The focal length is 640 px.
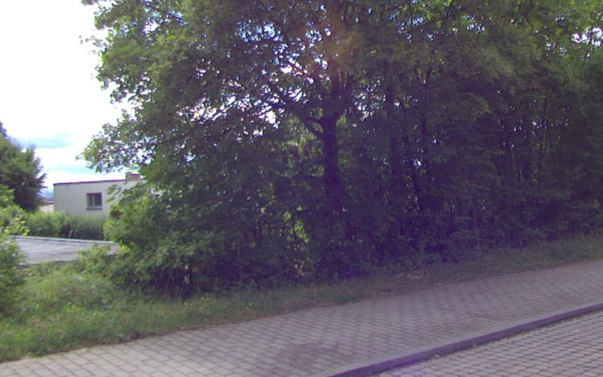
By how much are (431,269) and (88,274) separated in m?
4.69

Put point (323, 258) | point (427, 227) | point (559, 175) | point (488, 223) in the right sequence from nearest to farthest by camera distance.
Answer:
point (323, 258)
point (427, 227)
point (488, 223)
point (559, 175)

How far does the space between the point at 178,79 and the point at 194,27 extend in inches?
38.3

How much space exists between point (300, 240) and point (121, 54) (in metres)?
3.79

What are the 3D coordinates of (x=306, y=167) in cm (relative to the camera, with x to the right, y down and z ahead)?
(11, -37, 1121)

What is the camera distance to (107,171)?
353 inches

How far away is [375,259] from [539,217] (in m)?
6.09

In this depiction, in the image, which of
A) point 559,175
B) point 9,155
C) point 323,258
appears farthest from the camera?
point 9,155

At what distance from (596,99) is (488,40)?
16.1ft

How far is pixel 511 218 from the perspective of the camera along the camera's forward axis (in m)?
12.8

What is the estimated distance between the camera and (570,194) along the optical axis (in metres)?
13.5

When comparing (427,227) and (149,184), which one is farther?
(427,227)

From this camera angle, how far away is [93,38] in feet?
28.3

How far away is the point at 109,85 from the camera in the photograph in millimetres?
7646

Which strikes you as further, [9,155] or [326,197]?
[9,155]

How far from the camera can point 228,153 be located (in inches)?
309

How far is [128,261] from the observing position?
804 centimetres

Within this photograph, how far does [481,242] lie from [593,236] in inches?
98.0

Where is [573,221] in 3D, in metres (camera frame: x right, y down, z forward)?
(6.14, 0.70, 14.20)

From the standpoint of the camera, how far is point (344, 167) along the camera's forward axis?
1124 cm

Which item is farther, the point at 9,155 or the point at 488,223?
the point at 9,155

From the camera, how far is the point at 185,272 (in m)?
8.62

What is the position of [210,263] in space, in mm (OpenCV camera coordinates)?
(-1206, 955, 8514)
